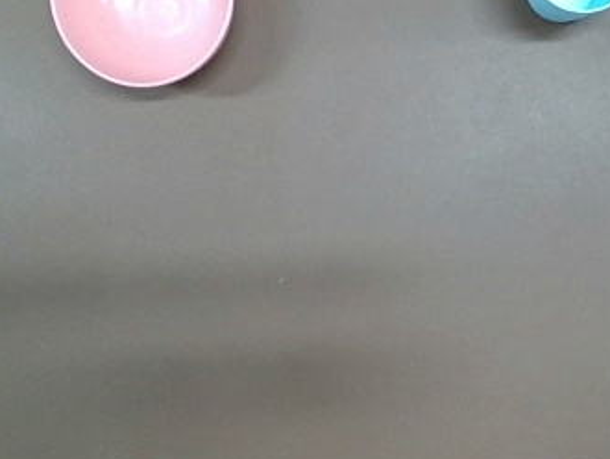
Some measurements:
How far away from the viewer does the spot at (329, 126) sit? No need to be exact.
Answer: 57 cm
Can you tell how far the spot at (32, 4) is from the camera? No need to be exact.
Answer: 60 cm
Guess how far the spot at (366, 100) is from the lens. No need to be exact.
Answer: 56 cm
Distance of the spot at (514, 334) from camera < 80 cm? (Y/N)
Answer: Y
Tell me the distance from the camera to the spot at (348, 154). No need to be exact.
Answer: 57 cm
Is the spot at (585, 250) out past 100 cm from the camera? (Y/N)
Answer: N
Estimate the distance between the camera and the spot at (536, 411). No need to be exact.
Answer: 56 cm
